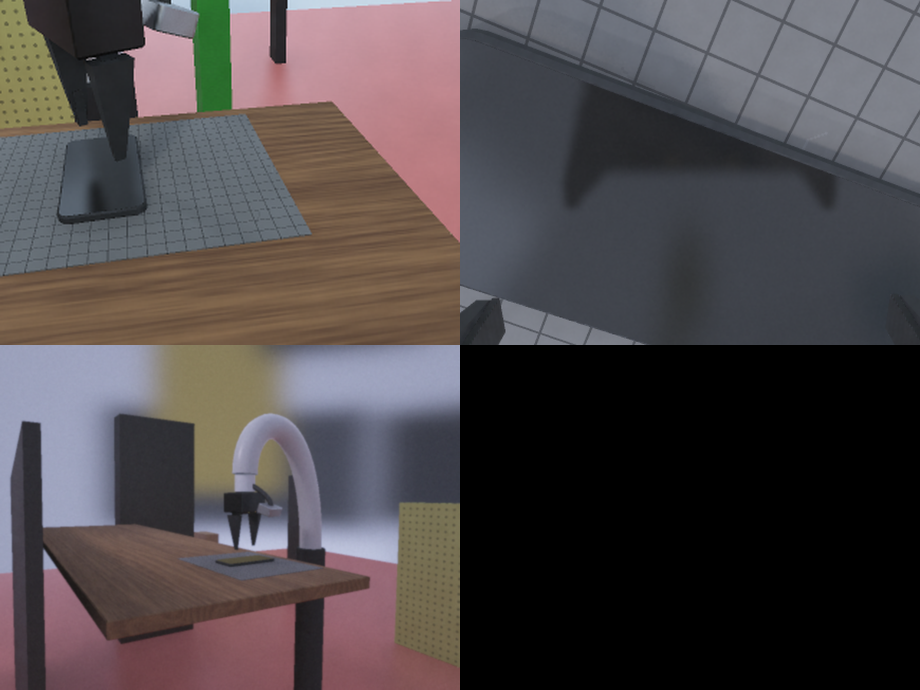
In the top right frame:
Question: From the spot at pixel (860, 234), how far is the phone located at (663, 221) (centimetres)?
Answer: Around 5.6 centimetres.

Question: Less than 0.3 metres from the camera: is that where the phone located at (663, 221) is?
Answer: Yep.

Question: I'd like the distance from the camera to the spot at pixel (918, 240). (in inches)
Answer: Around 5.4 inches.

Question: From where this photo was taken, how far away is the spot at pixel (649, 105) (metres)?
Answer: Around 0.126 metres.

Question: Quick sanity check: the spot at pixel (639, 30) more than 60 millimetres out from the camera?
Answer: Yep.

